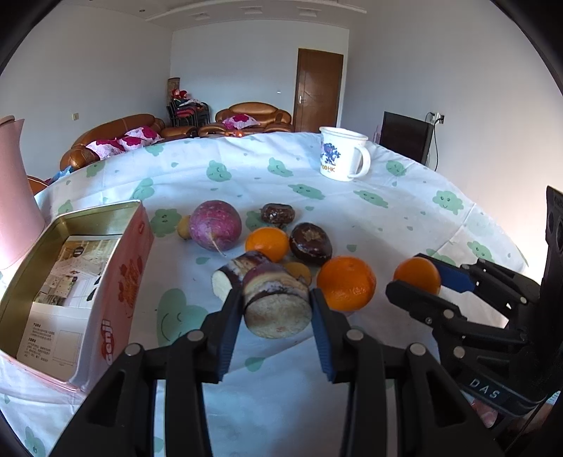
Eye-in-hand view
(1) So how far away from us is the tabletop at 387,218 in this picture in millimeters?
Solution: 295 mm
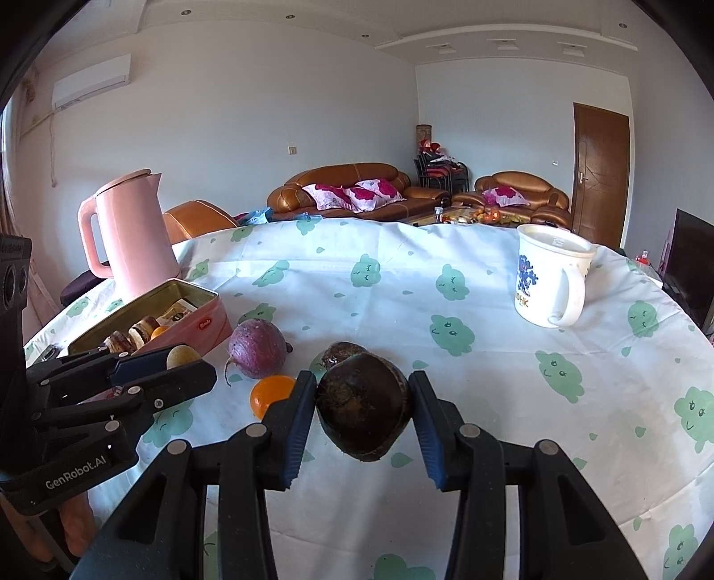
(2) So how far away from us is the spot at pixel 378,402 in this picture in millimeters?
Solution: 100 mm
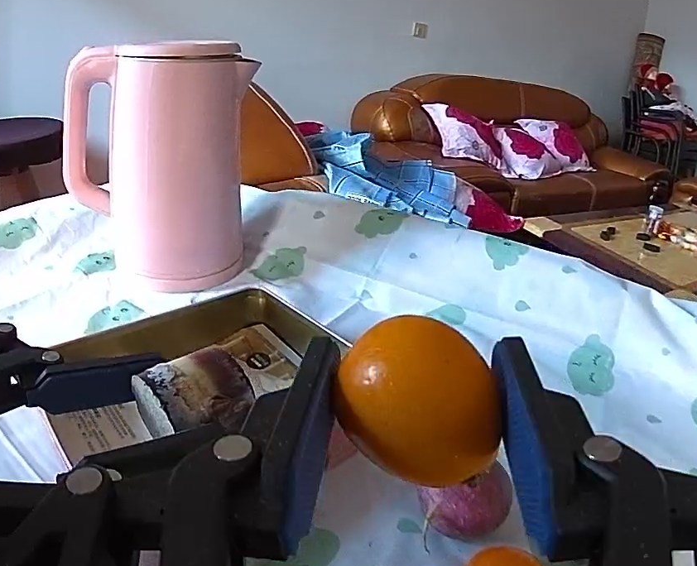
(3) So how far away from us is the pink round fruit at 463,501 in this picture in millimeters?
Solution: 236 mm
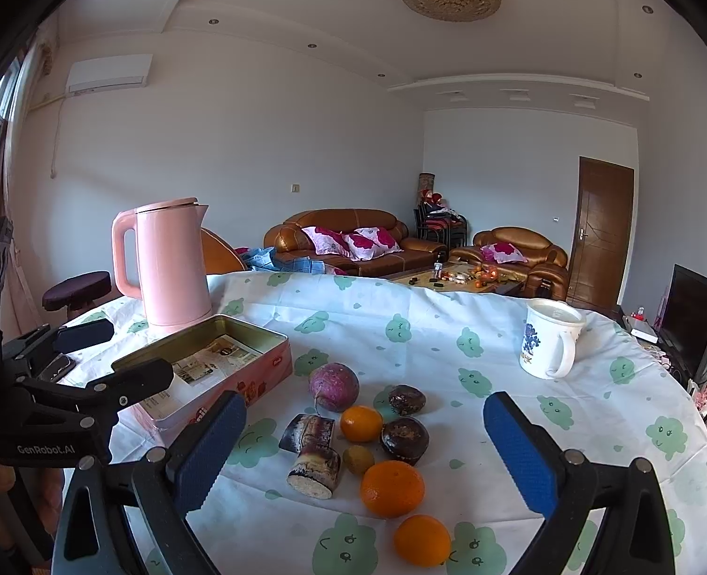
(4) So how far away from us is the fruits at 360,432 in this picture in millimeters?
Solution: 233 mm
